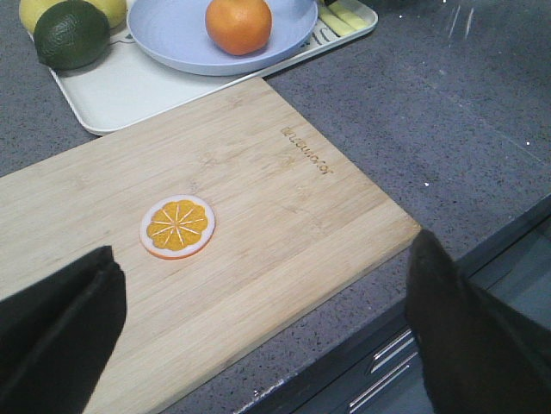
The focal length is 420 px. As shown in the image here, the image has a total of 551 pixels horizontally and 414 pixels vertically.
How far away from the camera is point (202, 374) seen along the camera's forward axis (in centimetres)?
26.3

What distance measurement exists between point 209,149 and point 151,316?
0.157 metres

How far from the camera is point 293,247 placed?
1.042 ft

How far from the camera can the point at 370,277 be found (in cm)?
31.4

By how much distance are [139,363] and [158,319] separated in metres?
0.029

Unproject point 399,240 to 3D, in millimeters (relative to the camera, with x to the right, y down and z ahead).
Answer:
(93, 40, 321)

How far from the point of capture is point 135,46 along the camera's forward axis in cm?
51.3

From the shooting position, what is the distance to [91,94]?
453 millimetres

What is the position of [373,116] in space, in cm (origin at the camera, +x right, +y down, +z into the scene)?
(9.9, -7.3, 43.1)

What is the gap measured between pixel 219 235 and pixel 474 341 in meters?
0.259

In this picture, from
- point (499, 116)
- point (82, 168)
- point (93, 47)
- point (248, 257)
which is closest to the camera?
point (248, 257)

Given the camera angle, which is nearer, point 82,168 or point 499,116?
point 82,168

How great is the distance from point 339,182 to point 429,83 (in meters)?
0.193

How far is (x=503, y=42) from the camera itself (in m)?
0.512

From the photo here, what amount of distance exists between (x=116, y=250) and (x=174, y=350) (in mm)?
90

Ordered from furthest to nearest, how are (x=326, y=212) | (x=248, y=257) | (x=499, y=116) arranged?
(x=499, y=116) → (x=326, y=212) → (x=248, y=257)

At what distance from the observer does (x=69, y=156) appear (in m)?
0.376

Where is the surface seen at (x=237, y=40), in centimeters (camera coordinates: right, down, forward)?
(-4.2, -15.9, 45.7)

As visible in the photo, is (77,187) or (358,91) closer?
(77,187)

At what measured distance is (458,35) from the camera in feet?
1.719

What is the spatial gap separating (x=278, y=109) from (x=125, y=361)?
0.843 ft

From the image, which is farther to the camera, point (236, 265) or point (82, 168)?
point (82, 168)

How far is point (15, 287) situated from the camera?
0.971 ft
